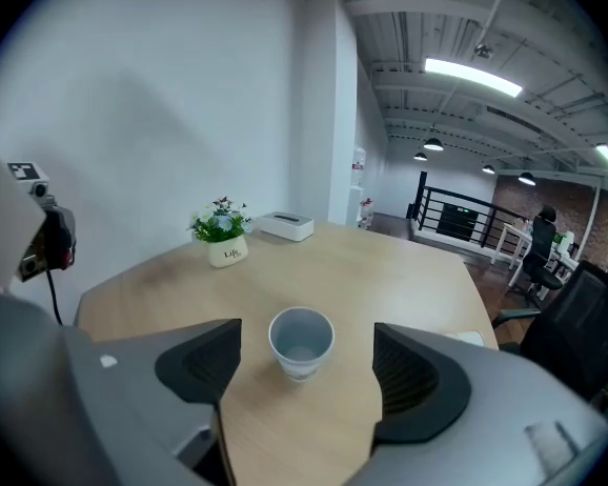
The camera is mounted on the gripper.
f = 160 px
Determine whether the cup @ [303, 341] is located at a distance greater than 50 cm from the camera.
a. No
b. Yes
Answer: a. No
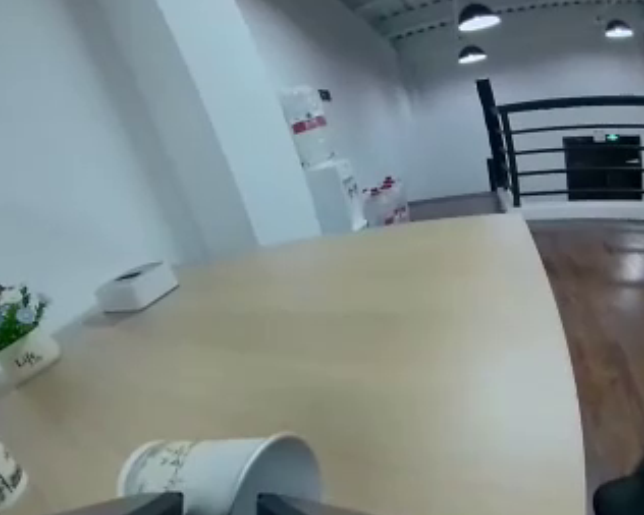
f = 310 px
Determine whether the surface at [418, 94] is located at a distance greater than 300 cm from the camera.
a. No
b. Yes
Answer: b. Yes
